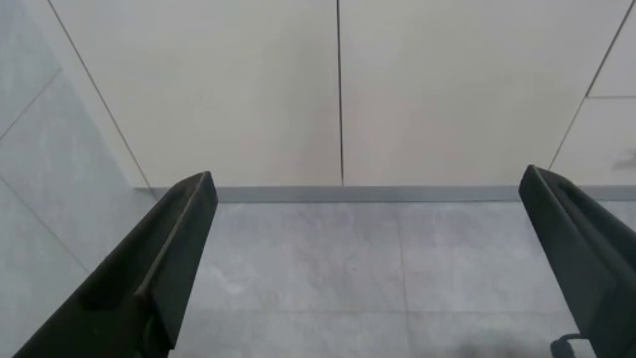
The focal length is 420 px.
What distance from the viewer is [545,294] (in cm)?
81.1

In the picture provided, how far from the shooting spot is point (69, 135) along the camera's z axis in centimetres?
72.0

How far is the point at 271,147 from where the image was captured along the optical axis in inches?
32.08

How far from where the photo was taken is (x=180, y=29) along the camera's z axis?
2.118 ft

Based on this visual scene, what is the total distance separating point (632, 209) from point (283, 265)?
0.83 metres

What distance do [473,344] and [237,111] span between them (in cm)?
61.8

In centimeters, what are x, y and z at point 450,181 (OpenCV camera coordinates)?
(28.0, 0.5, 86.1)

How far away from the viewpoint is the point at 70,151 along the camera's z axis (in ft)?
2.37

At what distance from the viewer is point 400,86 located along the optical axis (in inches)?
27.35

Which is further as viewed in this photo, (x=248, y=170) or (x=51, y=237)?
(x=248, y=170)

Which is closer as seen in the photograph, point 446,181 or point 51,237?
point 51,237

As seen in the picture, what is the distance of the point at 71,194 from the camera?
2.370 ft

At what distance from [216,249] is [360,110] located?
0.46m

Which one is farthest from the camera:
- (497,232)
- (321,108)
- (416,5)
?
(497,232)

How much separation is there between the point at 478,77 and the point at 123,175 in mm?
720

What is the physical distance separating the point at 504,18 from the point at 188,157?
61.7 cm

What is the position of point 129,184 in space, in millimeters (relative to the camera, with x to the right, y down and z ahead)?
(-402, 11, 910)

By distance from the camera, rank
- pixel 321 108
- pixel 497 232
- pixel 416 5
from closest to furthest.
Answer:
pixel 416 5 < pixel 321 108 < pixel 497 232

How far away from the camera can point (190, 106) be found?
752 mm

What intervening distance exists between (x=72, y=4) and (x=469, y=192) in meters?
0.84

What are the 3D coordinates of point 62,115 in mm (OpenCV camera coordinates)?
(-417, -103, 704)

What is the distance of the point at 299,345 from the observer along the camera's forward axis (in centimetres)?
77.8

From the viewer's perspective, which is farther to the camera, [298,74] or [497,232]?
[497,232]
